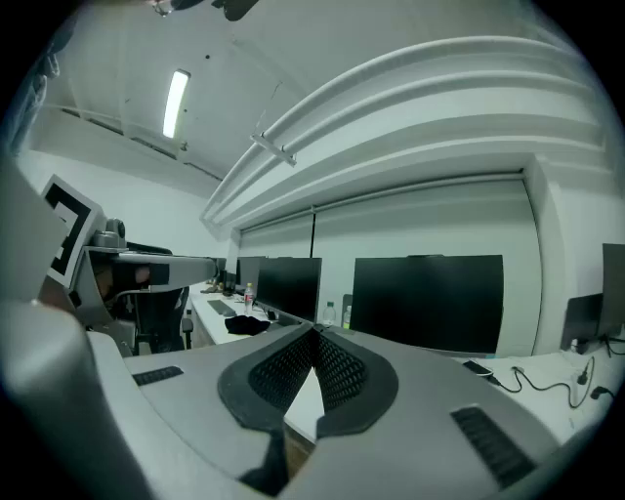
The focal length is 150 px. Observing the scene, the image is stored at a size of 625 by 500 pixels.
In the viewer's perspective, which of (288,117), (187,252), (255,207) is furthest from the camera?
(187,252)

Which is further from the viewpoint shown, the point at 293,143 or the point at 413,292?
the point at 293,143

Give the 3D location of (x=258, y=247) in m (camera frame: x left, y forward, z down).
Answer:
(0.797, 2.058, -0.053)

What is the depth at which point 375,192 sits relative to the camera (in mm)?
1035

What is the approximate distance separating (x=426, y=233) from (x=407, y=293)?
591 millimetres

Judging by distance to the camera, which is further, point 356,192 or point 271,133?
point 356,192

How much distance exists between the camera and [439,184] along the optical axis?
742 millimetres

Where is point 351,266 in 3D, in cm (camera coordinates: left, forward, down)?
(-28.7, 110.1, 11.3)

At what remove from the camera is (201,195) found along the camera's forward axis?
2.62 metres

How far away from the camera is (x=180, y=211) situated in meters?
2.26

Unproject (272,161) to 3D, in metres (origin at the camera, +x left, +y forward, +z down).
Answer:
(0.342, 1.114, -0.759)

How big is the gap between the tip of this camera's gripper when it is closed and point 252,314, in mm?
1061

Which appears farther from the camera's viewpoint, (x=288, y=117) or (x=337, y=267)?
(x=337, y=267)

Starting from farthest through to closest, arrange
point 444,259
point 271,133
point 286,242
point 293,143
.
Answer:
1. point 286,242
2. point 293,143
3. point 271,133
4. point 444,259

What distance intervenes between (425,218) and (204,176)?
3.96 meters

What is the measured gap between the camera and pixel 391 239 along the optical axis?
37.12 inches

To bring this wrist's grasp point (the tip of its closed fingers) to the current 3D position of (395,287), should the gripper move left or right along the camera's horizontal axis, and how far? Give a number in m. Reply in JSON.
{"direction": "right", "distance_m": 0.292}

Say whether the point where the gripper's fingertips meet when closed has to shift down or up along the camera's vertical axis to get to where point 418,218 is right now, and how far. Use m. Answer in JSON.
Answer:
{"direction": "up", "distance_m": 0.271}

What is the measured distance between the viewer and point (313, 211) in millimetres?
1420

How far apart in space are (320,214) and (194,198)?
113.03 inches

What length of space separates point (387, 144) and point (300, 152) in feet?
2.67

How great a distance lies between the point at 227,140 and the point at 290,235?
2225mm

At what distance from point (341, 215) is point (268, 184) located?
945 millimetres

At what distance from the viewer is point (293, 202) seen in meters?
1.39

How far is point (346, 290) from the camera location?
42.93 inches

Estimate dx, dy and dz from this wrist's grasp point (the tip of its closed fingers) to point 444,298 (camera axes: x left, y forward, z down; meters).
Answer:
(-0.415, 0.251, 0.093)

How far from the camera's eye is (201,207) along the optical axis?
2.61m
